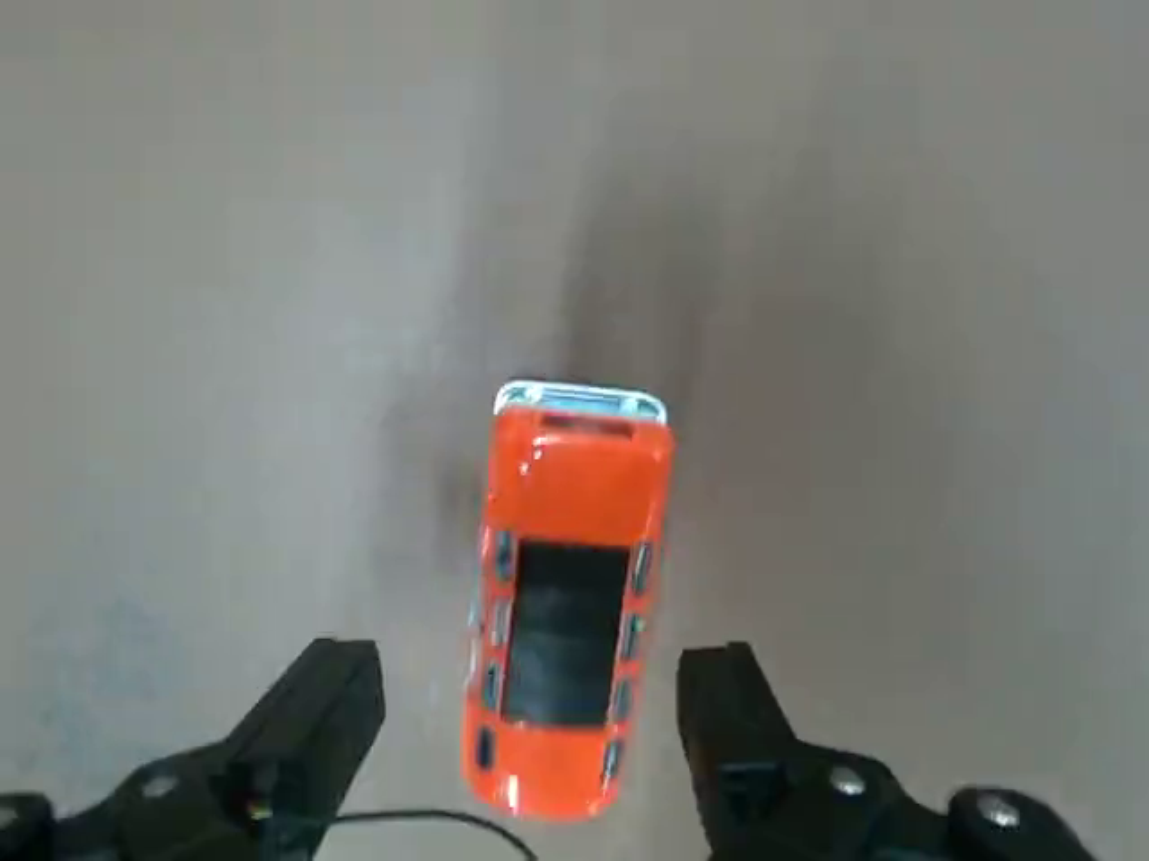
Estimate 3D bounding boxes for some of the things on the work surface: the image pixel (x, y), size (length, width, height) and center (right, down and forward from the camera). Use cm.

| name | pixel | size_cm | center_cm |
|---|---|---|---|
| orange toy car | [571, 531] | [11.3, 4.5, 5.3] | [-0.4, 4.3, 19.9] |

